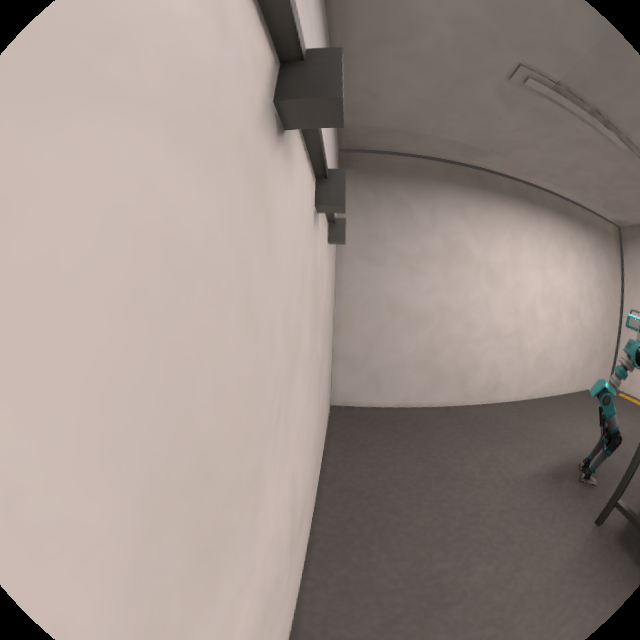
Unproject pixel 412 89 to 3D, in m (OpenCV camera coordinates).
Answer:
(0.729, -1.816, 1.280)

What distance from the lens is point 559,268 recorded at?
2.316m

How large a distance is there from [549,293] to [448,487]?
9.472 feet

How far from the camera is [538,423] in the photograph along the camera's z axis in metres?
1.924

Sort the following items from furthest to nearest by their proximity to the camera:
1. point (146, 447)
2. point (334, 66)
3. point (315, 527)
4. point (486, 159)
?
point (486, 159) → point (315, 527) → point (334, 66) → point (146, 447)

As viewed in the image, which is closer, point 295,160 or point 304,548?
point 295,160

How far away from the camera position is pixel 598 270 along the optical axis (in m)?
2.186

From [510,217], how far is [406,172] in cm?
147.4

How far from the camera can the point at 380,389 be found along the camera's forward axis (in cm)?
275.7

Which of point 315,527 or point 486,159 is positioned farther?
point 486,159

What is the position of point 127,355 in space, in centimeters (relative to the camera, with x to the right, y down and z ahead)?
(-9.7, 1.8, 10.0)

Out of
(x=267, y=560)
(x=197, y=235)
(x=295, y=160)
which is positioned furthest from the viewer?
(x=295, y=160)

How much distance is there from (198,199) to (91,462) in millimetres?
175

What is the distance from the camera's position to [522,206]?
7.536 ft

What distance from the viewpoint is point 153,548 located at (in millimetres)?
84

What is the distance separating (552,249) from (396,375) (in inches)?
113.02

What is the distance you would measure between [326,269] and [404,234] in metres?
1.616

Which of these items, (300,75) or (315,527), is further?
(315,527)

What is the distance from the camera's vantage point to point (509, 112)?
1.156 metres

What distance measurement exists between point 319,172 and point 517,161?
2894 millimetres

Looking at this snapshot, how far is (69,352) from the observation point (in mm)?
64

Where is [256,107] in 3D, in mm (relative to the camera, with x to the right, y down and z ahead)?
(-75, -250, 213)

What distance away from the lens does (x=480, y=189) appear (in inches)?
92.64
